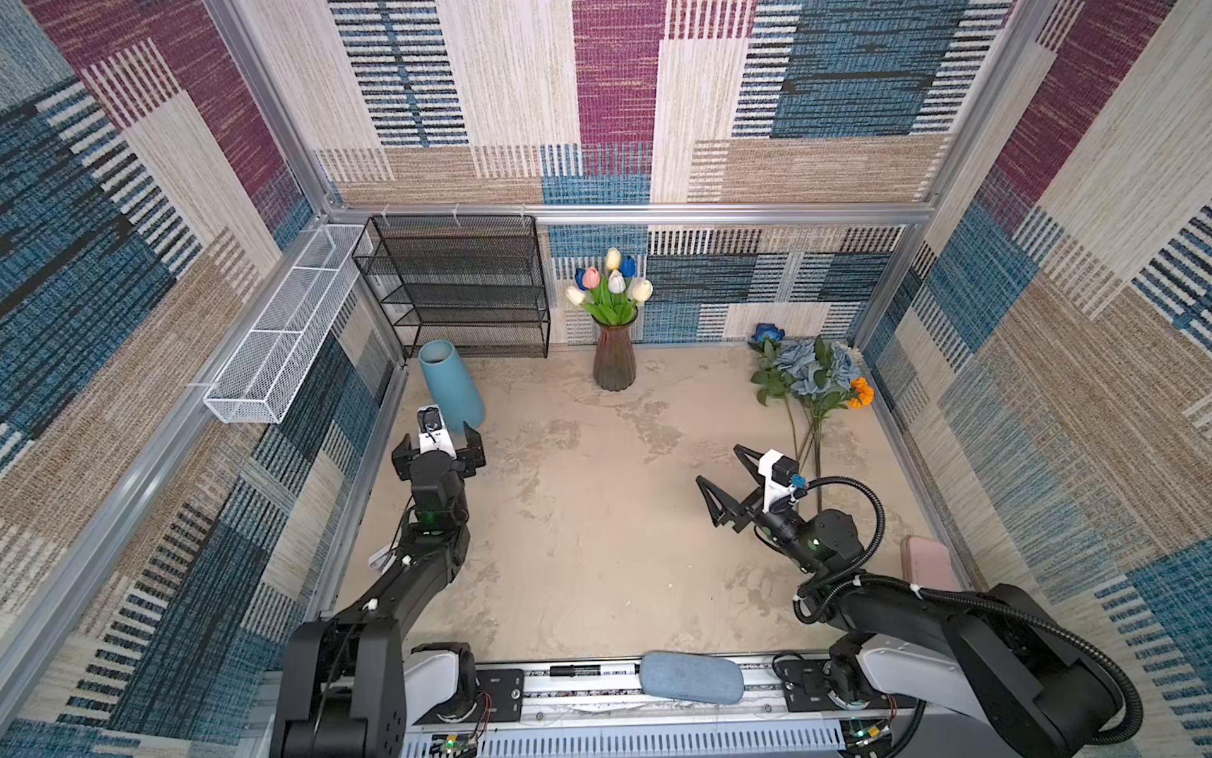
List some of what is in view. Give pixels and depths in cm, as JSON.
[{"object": "orange artificial flower", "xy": [865, 395], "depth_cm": 109.8}, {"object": "dark blue artificial rose", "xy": [764, 331], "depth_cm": 121.0}]
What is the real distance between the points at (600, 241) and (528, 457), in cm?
49.7
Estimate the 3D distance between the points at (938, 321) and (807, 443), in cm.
36.1
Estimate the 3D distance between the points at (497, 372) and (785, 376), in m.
0.686
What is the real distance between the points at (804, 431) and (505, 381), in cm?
70.5
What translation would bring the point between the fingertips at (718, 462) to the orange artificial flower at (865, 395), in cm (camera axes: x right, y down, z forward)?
40.7, -10.7, 31.5
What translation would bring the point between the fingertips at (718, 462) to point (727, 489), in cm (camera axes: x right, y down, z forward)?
0.0, 3.3, -6.4
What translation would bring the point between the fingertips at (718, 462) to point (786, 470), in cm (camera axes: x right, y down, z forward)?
6.6, -0.6, -12.8
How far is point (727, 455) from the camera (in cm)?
103.6
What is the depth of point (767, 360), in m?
1.163
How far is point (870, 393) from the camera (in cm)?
109.3
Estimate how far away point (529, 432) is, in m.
1.075
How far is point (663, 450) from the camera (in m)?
1.038
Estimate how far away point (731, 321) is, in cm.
123.5
